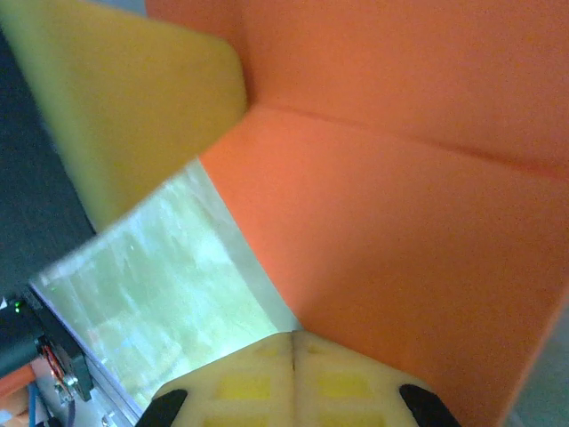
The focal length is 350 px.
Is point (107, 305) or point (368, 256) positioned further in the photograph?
point (107, 305)

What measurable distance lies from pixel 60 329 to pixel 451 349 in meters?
0.357

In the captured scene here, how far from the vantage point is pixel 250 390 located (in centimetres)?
6.7

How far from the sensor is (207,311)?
121mm

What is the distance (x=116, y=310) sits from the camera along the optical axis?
192 mm

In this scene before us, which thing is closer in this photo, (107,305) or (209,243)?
(209,243)

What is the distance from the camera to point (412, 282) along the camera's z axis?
6.4 cm

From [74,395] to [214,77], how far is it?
1.472 ft

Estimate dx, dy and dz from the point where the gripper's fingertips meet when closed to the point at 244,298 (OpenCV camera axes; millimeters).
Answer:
(-15, -11, 10)

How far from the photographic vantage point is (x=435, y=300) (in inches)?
2.47

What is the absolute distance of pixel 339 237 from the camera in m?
0.072

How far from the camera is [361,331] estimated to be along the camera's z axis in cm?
7.7

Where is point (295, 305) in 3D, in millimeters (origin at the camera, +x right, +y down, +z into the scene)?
(2, 23, 89)

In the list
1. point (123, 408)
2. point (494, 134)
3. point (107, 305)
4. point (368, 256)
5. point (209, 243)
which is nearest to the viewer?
point (494, 134)

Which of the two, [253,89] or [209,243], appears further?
[209,243]

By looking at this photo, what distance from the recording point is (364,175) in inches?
2.49

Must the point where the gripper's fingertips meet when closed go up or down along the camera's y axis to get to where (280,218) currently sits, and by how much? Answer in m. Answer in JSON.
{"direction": "up", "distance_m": 0.035}

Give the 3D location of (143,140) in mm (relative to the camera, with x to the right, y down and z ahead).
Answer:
(-23, -12, 55)

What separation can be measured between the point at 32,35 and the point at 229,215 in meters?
0.058

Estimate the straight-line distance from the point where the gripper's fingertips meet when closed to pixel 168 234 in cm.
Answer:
5.9

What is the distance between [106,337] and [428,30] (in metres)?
0.252

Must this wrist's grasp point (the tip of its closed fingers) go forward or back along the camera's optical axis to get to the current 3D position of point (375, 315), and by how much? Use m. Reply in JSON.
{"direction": "back", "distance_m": 0.020}

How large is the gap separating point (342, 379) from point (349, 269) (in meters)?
0.022

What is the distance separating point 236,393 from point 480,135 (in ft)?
0.202

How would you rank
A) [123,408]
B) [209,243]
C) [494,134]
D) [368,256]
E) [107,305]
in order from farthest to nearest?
[123,408]
[107,305]
[209,243]
[368,256]
[494,134]

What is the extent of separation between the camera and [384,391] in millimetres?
62

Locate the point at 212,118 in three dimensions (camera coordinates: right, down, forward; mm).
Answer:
(-14, -18, 65)
